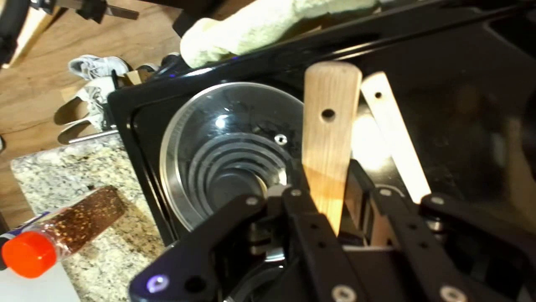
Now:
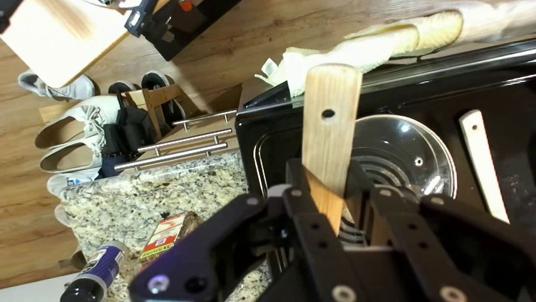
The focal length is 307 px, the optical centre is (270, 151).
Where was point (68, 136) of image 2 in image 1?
[82, 115]
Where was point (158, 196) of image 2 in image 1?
[82, 169]
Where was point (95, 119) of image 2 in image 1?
[96, 98]
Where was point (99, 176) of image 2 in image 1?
hidden
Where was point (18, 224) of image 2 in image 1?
hidden
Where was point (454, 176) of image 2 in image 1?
hidden
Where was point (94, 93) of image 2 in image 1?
hidden
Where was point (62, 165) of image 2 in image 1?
hidden
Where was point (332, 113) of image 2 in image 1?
moved
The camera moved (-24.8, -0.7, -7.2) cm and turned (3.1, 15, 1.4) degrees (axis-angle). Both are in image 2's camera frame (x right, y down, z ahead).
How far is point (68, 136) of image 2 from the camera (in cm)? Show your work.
Same point in image 1: (82, 115)
Lens distortion: small
Without the rotation = (82, 115) rotated by (-3.1, -15, -1.4) degrees = (-53, 132)
Parallax in x = -53 - 68 = -121 px
Pixels from centre = -53 - 270 = -323 px
Depth = (focal length * move right - pixels from centre * move ahead) / parallax = (307 * (-24.8) - (-323) * (-7.2)) / (-121) = (-7613.6 - 2325.6) / (-121) = -9939.2 / (-121) = 82.1 cm
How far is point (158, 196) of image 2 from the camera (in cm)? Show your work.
Same point in image 1: (82, 169)
Lens distortion: small
Without the rotation = (82, 169) rotated by (-3.1, -15, -1.4) degrees = (-54, 199)
Parallax in x = -54 - 158 = -212 px
Pixels from centre = -54 - 270 = -324 px
Depth = (focal length * move right - pixels from centre * move ahead) / parallax = (307 * (-24.8) - (-324) * (-7.2)) / (-212) = (-7613.6 - 2332.8) / (-212) = -9946.4 / (-212) = 46.9 cm
